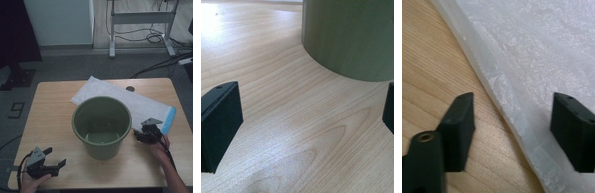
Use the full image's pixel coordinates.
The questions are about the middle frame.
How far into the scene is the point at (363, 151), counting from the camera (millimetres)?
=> The camera is 153 millimetres from the point at (363, 151).
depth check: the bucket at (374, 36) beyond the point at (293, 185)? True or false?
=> true
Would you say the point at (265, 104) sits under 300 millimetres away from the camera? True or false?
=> true
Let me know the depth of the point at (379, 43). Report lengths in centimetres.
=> About 17.0 centimetres.
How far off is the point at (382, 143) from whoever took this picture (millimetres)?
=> Approximately 160 millimetres.
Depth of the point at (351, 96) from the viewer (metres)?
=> Approximately 0.194 metres.
